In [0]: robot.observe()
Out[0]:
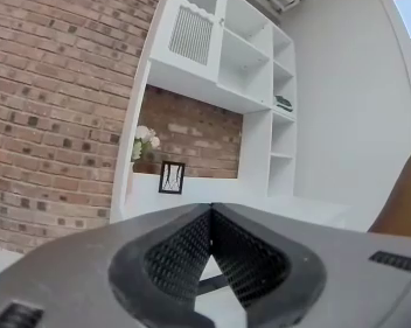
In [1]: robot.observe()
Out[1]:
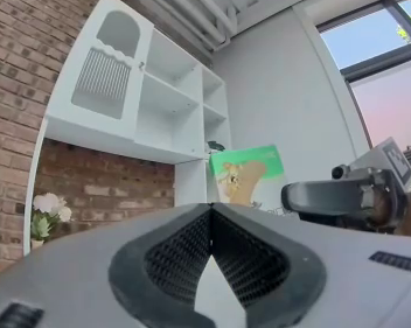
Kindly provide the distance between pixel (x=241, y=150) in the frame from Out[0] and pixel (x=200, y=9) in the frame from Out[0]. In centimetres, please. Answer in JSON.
{"value_cm": 88.1}
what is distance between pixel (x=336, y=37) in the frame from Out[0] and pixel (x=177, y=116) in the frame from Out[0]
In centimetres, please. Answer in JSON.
{"value_cm": 154.1}
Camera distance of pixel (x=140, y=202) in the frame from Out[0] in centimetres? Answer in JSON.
{"value_cm": 82.8}
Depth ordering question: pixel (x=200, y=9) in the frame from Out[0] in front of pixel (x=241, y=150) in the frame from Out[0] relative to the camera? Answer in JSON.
{"value": true}
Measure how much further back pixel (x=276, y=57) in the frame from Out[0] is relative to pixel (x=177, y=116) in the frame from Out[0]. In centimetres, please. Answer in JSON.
{"value_cm": 24.3}
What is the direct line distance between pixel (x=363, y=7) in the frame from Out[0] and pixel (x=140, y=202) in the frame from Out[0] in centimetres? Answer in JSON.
{"value_cm": 221.3}
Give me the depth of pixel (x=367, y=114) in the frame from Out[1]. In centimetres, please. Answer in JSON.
{"value_cm": 115.0}
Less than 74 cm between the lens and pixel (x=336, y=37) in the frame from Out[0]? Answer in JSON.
{"value": false}
